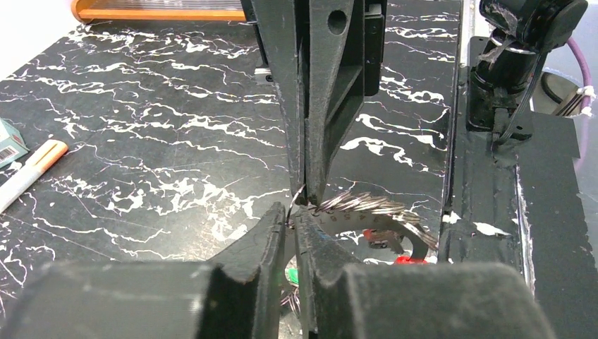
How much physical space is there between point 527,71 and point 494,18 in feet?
0.261

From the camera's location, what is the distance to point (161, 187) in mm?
349

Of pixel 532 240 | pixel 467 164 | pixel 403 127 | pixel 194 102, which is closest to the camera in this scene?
pixel 532 240

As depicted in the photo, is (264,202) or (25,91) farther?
(25,91)

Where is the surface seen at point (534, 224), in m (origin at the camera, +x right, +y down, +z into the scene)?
(0.230, 0.049, 0.287)

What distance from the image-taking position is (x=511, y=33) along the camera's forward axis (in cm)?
33.2

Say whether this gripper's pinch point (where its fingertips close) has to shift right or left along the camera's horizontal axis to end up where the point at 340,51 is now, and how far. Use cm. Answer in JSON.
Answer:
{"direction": "right", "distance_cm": 2.2}

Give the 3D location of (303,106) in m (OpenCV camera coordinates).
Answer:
(0.005, -0.030, 0.138)

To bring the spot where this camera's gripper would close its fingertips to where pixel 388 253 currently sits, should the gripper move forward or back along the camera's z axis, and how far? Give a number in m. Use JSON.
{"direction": "forward", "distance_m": 0.134}

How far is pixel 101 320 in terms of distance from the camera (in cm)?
3.0

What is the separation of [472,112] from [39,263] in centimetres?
50.9

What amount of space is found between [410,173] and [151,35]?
0.516 metres

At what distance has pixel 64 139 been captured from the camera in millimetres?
411

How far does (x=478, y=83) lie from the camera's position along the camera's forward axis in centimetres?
39.7

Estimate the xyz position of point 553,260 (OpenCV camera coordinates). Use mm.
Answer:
(231, 78, 267)

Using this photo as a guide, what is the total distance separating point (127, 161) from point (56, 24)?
16.73 inches

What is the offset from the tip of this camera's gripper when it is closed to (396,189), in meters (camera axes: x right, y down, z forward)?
(0.112, 0.000, 0.174)

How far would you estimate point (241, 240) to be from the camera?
0.312 feet

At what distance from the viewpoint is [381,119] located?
387 mm

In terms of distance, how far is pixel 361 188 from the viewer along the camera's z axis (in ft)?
1.076

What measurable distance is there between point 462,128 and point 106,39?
62.2 centimetres

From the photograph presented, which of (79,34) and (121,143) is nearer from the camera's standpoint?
(121,143)

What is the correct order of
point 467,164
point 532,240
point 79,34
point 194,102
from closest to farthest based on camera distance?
point 532,240 < point 467,164 < point 194,102 < point 79,34

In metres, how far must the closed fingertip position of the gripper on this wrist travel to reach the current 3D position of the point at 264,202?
0.181

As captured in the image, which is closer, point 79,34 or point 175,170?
point 175,170

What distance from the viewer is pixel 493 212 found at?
30.2 centimetres

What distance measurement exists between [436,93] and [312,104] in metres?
0.338
